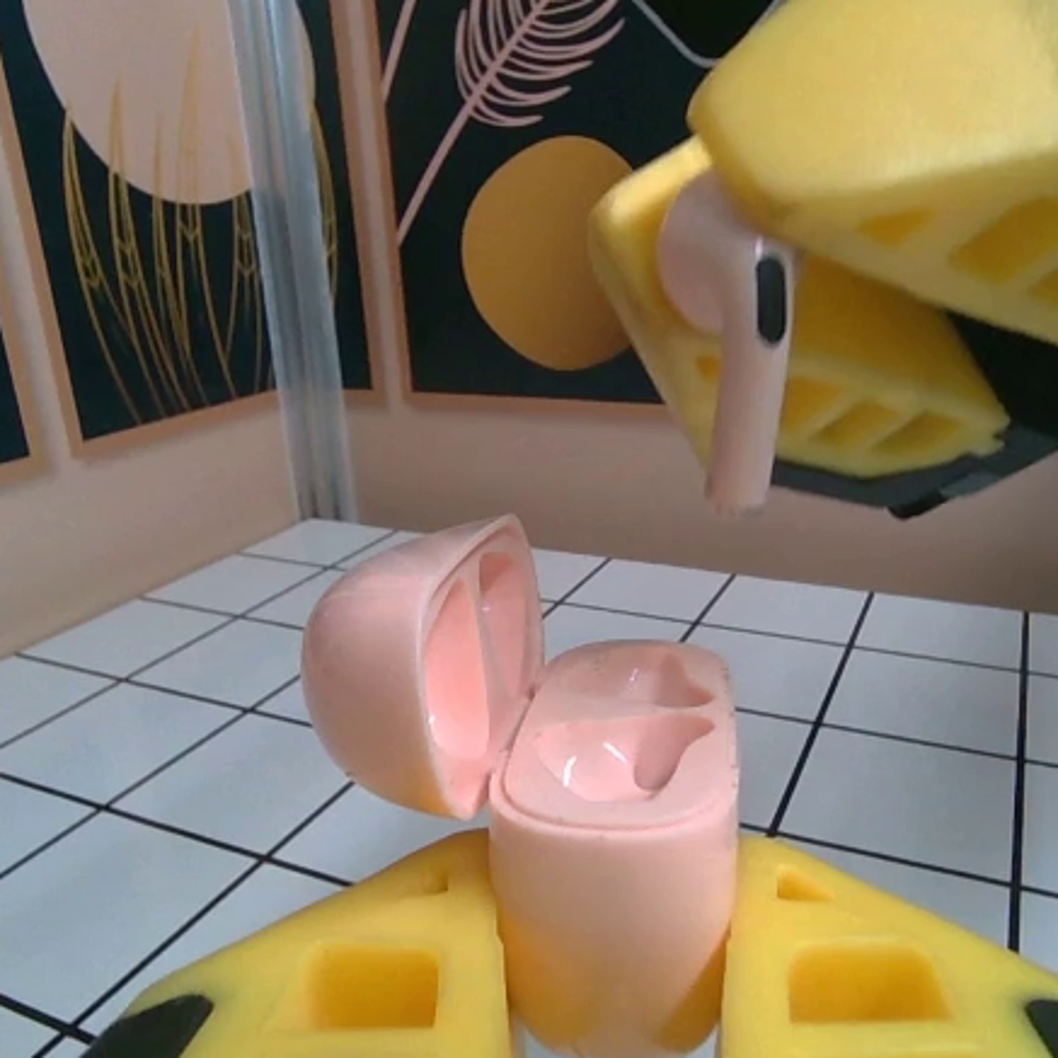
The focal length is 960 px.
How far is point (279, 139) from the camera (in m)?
0.809
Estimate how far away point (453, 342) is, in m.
0.831
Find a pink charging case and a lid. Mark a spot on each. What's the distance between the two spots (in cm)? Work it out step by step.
Pink charging case: at (601, 754), depth ≈ 8.3 cm
Lid: at (424, 650), depth ≈ 7.5 cm
Difference in the image plane ≈ 1.7 cm
Depth difference = 8.3 - 7.5 = 0.8 cm
Straight-line distance = sqrt(difference in the image plane^2 + depth difference^2) = sqrt(1.7^2 + 0.8^2) = 1.9 cm
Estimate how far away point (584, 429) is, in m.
0.805
